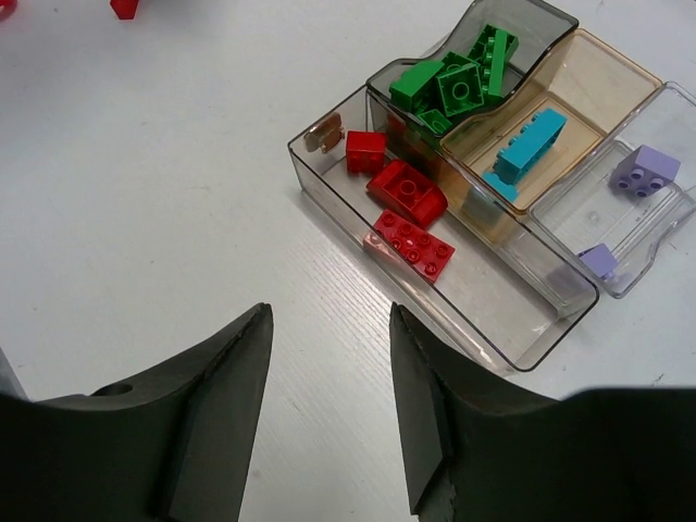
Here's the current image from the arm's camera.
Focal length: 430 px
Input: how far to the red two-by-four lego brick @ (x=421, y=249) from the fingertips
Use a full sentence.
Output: Distance from the claw tips to the red two-by-four lego brick @ (x=421, y=249) is estimated at 0.189m.
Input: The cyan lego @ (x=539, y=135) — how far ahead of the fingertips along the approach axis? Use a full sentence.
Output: Ignoring sideways offset, the cyan lego @ (x=539, y=135) is ahead of the fingertips along the gripper's axis by 0.215m.
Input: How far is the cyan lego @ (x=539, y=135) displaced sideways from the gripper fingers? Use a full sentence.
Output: The side-to-side move that centers the gripper on the cyan lego @ (x=539, y=135) is 0.158m to the right.
